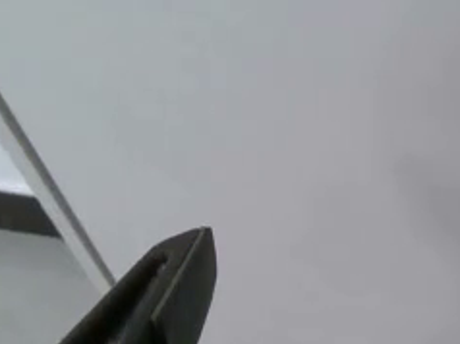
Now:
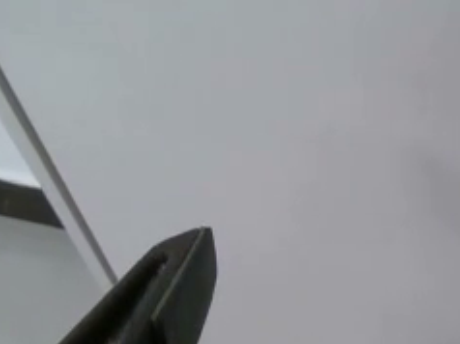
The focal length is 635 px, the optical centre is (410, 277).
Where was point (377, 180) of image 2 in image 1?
[382, 114]
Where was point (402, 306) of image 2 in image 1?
[420, 274]
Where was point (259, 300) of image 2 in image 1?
[258, 279]
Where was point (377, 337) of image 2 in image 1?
[394, 314]
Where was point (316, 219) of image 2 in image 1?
[313, 172]
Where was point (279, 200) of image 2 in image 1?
[269, 150]
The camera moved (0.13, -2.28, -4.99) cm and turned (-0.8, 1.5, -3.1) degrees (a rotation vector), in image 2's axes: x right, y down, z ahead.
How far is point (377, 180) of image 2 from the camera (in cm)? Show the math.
Match in image 1: (382, 114)
Lens distortion: small
Corrected for the turn = (382, 114) rotated by (0.8, -1.5, 3.1) degrees = (374, 103)
Disparity in y = 103 - 180 = -77 px
Pixels from centre = 103 - 277 = -174 px
Depth = (focal length * move down - pixels from centre * move ahead) / disparity = (635 * (-2.28) - (-174) * (-4.99)) / (-77) = (-1447.8 - 868.26) / (-77) = -2316.06 / (-77) = 30.1 cm
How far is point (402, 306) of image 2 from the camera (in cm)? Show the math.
Match in image 1: (420, 274)
Lens distortion: small
Corrected for the turn = (420, 274) rotated by (0.8, -1.5, 3.1) degrees = (404, 265)
Disparity in y = 265 - 306 = -41 px
Pixels from centre = 265 - 277 = -12 px
Depth = (focal length * move down - pixels from centre * move ahead) / disparity = (635 * (-2.28) - (-12) * (-4.99)) / (-41) = (-1447.8 - 59.88) / (-41) = -1507.68 / (-41) = 36.8 cm
